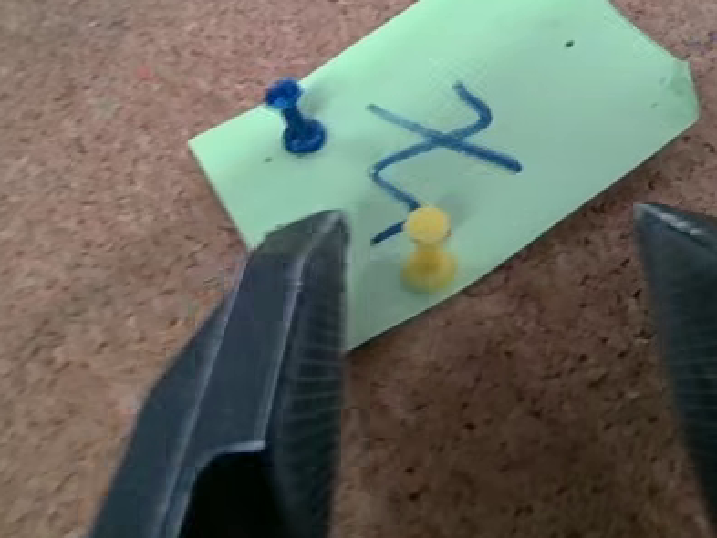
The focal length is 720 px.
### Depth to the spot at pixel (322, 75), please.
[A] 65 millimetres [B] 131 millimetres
[B]

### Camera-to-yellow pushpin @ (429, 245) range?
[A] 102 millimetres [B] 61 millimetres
[A]

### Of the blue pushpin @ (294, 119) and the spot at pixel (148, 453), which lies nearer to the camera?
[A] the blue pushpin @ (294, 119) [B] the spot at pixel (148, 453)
[B]

